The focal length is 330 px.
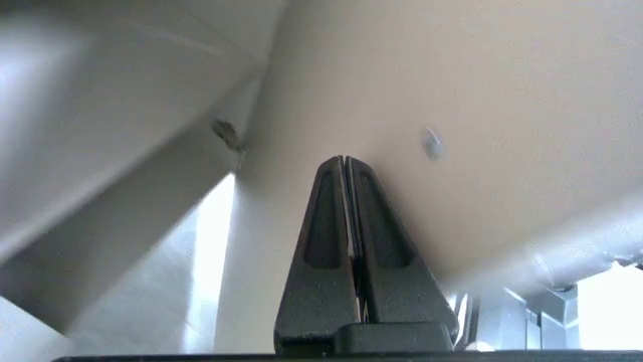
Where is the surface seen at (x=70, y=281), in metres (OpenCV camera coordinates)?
(-0.375, 0.144, 0.485)

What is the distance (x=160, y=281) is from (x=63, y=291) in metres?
0.187

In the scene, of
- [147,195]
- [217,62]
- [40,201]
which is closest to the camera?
[40,201]

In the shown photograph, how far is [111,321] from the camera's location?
58.3 centimetres

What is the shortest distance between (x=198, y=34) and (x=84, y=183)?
0.266m

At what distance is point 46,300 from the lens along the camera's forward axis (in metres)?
0.461

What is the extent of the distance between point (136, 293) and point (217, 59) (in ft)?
1.530

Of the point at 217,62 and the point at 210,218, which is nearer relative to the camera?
the point at 217,62

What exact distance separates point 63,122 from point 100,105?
40mm

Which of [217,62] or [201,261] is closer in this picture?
[217,62]

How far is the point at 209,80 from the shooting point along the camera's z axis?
1.413ft

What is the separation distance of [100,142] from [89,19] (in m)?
0.186

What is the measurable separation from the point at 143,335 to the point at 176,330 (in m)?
0.056

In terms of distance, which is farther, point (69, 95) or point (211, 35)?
point (211, 35)

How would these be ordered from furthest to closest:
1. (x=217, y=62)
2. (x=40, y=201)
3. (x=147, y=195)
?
(x=147, y=195) > (x=217, y=62) > (x=40, y=201)

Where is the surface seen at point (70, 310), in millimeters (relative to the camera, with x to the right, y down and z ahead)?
(-362, 182, 468)

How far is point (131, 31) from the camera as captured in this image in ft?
1.360

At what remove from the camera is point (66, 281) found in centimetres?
48.3

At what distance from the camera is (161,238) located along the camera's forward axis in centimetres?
57.2

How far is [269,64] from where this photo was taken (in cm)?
46.3

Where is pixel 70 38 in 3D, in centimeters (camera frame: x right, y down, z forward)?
(-28.7, -16.7, 37.1)

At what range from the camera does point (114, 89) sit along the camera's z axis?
0.361 m

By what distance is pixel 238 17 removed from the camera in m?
0.437
